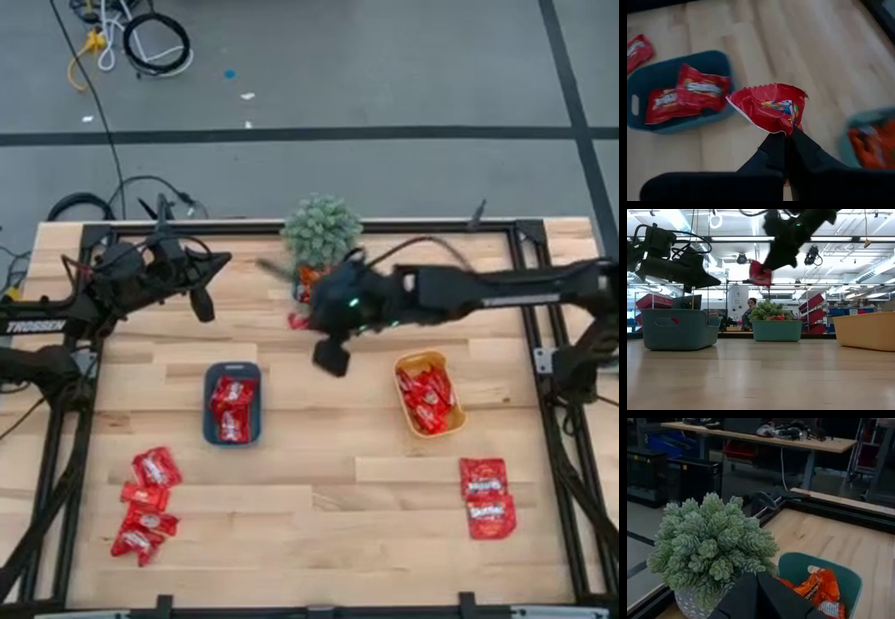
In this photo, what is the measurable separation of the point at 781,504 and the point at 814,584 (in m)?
0.41

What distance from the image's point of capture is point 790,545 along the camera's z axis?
54.1 centimetres

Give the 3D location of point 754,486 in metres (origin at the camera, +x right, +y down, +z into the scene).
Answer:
(-0.082, -0.378, 3.429)

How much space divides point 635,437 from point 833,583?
3.68 m

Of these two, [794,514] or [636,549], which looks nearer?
[794,514]

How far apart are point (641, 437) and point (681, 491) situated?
1.15m

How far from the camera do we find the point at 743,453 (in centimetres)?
353.8

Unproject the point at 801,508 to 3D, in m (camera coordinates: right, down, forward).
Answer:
(0.096, -0.024, 0.711)

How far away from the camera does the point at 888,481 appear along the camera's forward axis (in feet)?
10.38

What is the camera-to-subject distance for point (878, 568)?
500 millimetres

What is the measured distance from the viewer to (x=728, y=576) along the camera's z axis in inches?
10.27

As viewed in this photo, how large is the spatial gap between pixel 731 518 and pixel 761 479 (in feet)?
11.53

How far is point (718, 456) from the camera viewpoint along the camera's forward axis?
3707mm

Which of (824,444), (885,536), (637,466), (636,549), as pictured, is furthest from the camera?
(637,466)

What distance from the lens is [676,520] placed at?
11.39 inches

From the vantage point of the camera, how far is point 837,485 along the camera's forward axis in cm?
365.1

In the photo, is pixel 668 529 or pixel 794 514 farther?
pixel 794 514

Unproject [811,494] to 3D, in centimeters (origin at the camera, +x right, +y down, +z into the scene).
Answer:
(13.6, -6.5, 80.3)

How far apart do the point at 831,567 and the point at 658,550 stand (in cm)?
22.1

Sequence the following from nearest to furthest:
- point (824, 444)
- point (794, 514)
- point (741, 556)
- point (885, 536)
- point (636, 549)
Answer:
1. point (741, 556)
2. point (885, 536)
3. point (794, 514)
4. point (636, 549)
5. point (824, 444)

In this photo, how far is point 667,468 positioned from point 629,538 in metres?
0.85

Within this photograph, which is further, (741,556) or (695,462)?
(695,462)

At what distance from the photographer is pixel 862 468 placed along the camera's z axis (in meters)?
3.66
